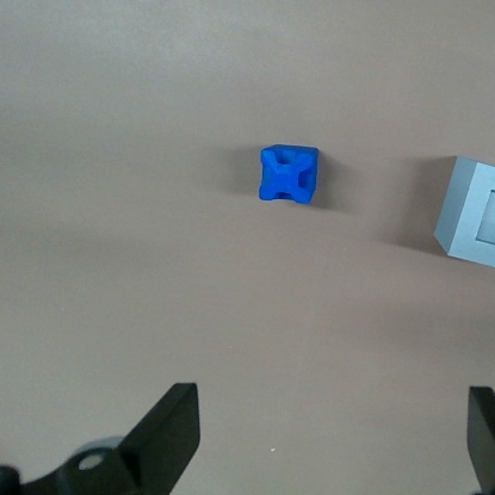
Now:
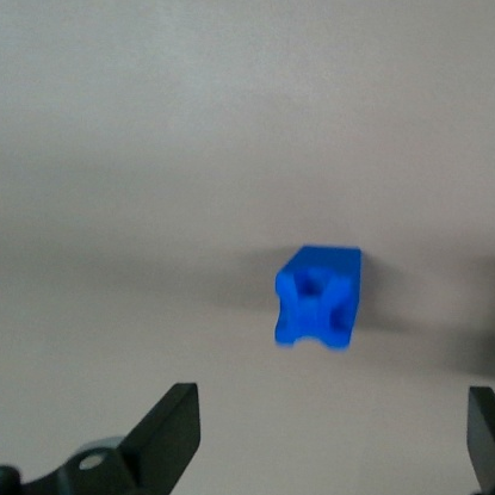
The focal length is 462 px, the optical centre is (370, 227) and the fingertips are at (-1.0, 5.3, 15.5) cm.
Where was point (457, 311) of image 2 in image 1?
[386, 197]
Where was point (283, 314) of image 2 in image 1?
[265, 176]
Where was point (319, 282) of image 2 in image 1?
[290, 158]
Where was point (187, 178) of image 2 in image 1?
[189, 89]
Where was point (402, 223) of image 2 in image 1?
[348, 131]
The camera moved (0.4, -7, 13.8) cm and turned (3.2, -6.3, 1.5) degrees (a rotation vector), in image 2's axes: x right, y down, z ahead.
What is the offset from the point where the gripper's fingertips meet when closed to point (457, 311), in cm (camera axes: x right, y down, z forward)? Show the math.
Match in image 1: (386, 197)
Lens distortion: small
Without the rotation = (386, 197) rotated by (-3.2, 6.3, -1.5) degrees = (437, 222)
Parallax in y = 222 - 311 = -89 px
Pixels from centre = 222 - 227 = -5 px
Depth = (focal length * move down - pixels from centre * move ahead) / parallax = (462 * (-7) - (-5) * 13.8) / (-89) = (-3234 - (-69)) / (-89) = -3165 / (-89) = 35.6 cm
Right of the camera = (x - centre x) * depth / focal length = (457 - 370) * 35.6 / 462 = 6.7 cm
Down from the camera = (y - centre y) * depth / focal length = (311 - 227) * 35.6 / 462 = 6.5 cm
From the fingertips = (right, down, depth) - fingertips = (6.7, 6.5, 35.6) - (-1.0, 5.3, 15.5) = (7.7, 1.2, 20.1) cm
Would closing now pinch that exact spot? no
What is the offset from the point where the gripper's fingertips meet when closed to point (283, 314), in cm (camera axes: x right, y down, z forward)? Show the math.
Match in image 1: (265, 176)
Lens distortion: small
Without the rotation = (265, 176) rotated by (-3.2, 6.3, -1.5) degrees = (317, 205)
Parallax in y = 205 - 314 = -109 px
Pixels from centre = 205 - 227 = -22 px
Depth = (focal length * move down - pixels from centre * move ahead) / parallax = (462 * (-7) - (-22) * 13.8) / (-109) = (-3234 - (-303.6)) / (-109) = -2930.4 / (-109) = 26.9 cm
Right of the camera = (x - centre x) * depth / focal length = (283 - 370) * 26.9 / 462 = -5.1 cm
Down from the camera = (y - centre y) * depth / focal length = (314 - 227) * 26.9 / 462 = 5.1 cm
From the fingertips = (right, down, depth) - fingertips = (-5.1, 5.1, 26.9) - (-1.0, 5.3, 15.5) = (-4.1, -0.2, 11.4) cm
Would closing now pinch that exact spot? no
